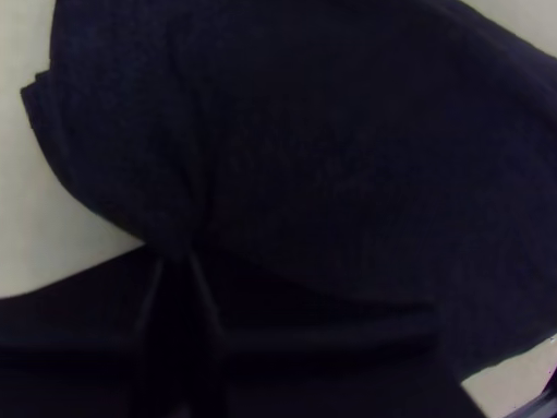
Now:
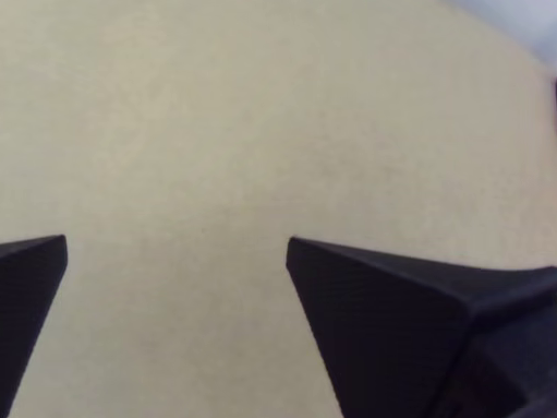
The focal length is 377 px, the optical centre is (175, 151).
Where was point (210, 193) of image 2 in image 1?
out of view
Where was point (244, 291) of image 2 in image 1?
out of view
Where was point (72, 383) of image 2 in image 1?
out of view
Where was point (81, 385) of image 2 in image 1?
out of view
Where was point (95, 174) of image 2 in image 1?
out of view
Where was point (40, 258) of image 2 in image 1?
on the gripper
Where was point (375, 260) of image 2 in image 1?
on the gripper
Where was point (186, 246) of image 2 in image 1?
out of view
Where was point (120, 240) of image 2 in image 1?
out of view
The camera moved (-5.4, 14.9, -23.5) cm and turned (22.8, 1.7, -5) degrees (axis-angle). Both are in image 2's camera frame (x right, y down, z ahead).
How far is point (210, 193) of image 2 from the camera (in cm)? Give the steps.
Match in image 1: out of view, so can't triangulate
Depth ≈ 26.8 cm
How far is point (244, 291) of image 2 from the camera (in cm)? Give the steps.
Match in image 1: out of view, so can't triangulate
Depth ≈ 24.2 cm
